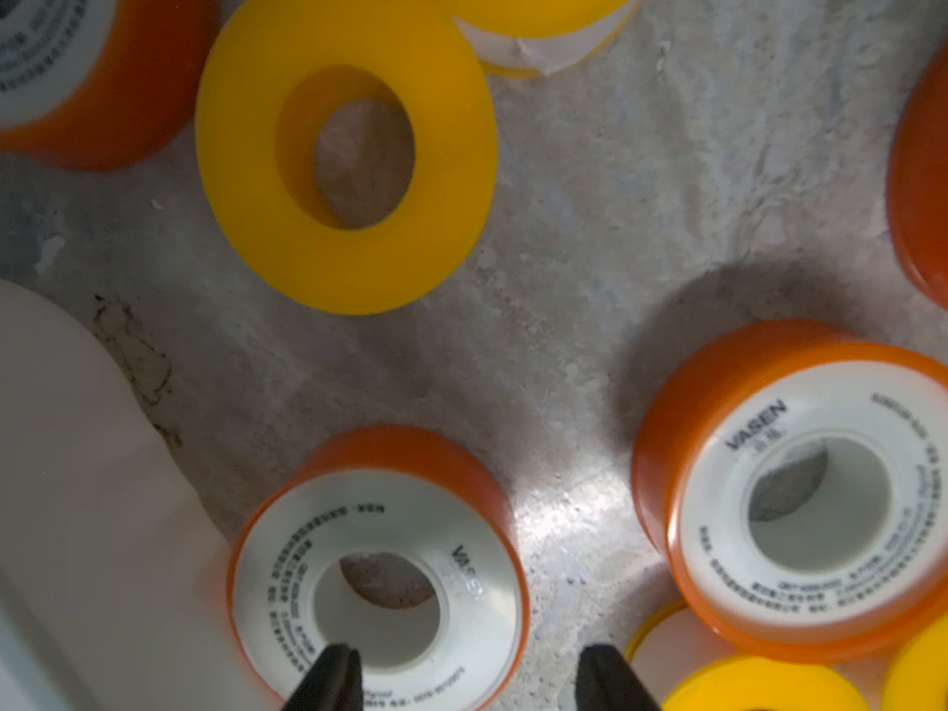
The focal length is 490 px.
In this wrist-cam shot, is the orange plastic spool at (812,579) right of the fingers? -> Yes
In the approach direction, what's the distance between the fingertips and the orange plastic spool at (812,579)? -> Measured along the approach axis, the fingertips are short of the orange plastic spool at (812,579) by 0.8 inches.
